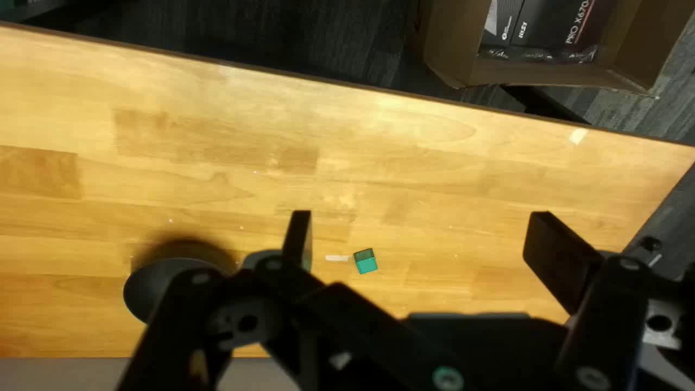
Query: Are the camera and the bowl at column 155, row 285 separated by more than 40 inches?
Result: nope
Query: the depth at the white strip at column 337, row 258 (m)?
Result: around 0.706 metres
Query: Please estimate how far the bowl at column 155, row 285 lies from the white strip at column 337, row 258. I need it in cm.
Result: around 30.3 centimetres
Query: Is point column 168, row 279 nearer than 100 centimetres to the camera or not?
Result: yep
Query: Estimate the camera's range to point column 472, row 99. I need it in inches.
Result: around 54.8 inches
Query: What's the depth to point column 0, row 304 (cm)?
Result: around 67.5 centimetres
